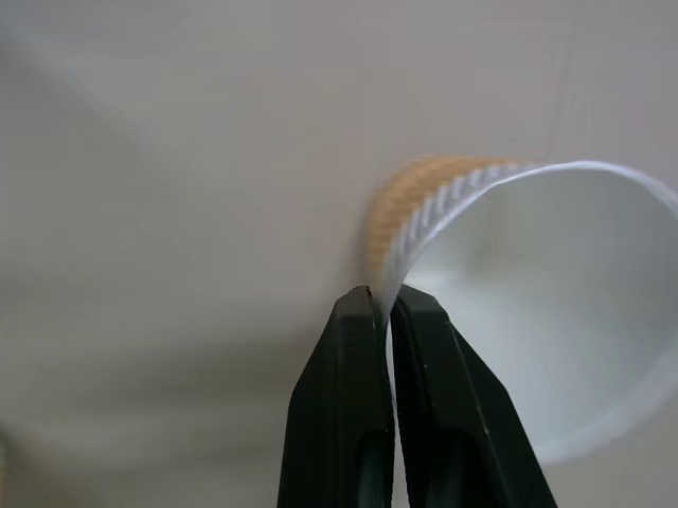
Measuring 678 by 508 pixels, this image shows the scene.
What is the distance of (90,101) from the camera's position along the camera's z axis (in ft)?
0.407

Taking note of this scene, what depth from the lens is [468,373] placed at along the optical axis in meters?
0.065

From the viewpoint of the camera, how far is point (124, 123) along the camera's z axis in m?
0.130

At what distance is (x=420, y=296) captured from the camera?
0.081 metres

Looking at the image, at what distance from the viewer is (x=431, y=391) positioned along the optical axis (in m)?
0.062

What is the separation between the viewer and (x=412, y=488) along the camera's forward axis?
0.067 meters

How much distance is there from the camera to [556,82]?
0.180 metres

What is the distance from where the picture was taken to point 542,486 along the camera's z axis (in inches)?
2.21
